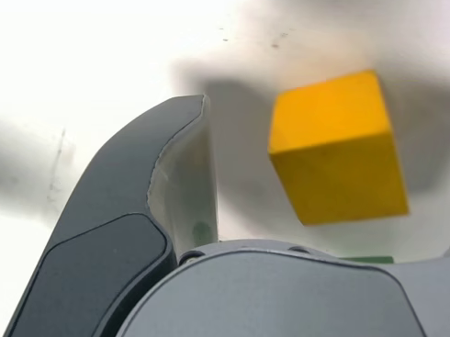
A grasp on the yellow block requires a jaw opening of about 39 mm.
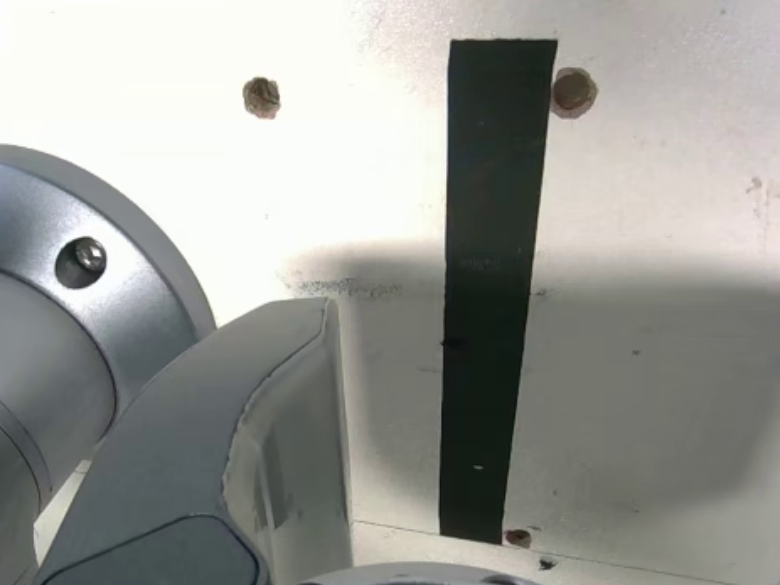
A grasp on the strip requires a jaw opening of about 20 mm.
